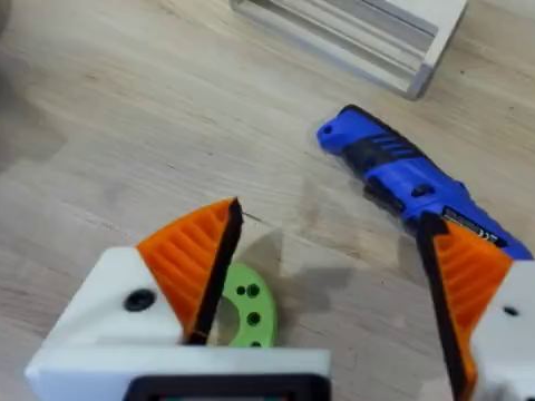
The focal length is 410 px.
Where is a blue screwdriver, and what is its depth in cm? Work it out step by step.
Location: (407, 167)
Edge pixels: (402, 221), (442, 172)
Size in pixels = sqrt((442 - 402)**2 + (221 - 172)**2) = 63 px
True size ~ 4.7 cm
Distance = focal length * true size / size in pixels = 410 * 4.7 / 63 = 30.6 cm
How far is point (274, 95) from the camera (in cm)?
34.6
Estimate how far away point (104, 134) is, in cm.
32.6
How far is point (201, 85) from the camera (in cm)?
34.4
